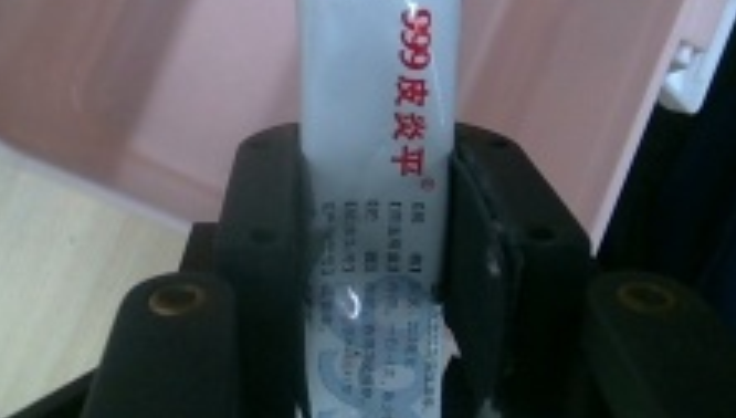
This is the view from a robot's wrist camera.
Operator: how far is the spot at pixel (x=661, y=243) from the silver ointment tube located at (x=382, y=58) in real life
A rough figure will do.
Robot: about 14 in
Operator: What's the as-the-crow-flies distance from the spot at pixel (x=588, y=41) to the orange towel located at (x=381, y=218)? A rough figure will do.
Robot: I can't spot any orange towel.
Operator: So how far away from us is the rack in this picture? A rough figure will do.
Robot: I don't see the rack anywhere in the frame.
